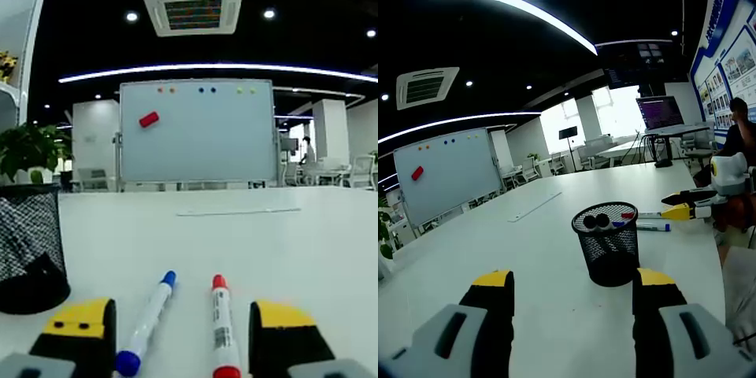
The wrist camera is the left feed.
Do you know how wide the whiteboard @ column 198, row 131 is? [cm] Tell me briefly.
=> Something like 58 centimetres.
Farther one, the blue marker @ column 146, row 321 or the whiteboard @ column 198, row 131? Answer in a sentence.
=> The more distant is the whiteboard.
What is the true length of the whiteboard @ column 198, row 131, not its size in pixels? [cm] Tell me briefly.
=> Probably 87 centimetres.
